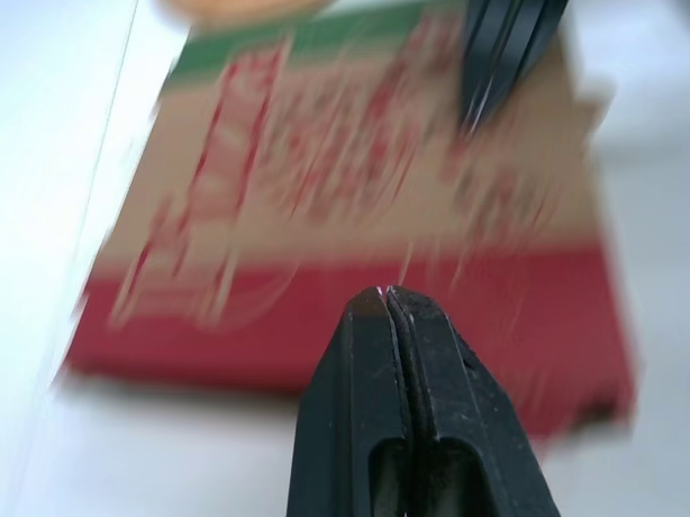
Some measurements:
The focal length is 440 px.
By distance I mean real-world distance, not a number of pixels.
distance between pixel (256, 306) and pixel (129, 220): 3.6 inches
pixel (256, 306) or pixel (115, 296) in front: Pixel (256, 306)
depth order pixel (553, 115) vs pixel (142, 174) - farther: Pixel (142, 174)
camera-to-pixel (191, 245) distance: 7.4 inches
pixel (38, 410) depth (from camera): 9.0 inches
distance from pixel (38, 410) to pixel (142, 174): 5.3 inches
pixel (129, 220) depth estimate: 8.2 inches
